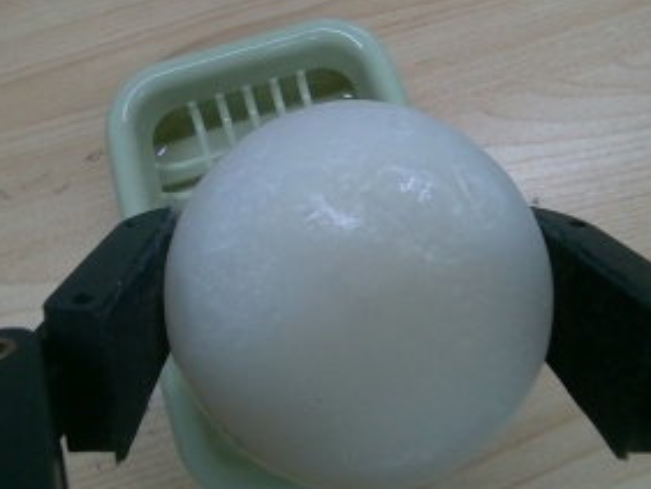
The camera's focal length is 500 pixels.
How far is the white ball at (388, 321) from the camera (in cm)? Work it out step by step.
Real size ≈ 6.0 cm
Edge pixels: (211, 170), (503, 420)
Apparent size = √((503 − 211)² + (420 − 170)²) = 384 px
Depth = focal length × real size / apparent size = 500 × 6.0 / 384 = 7.8 cm
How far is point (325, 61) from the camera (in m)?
0.152
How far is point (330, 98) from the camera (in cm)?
16.2
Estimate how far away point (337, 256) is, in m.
0.072
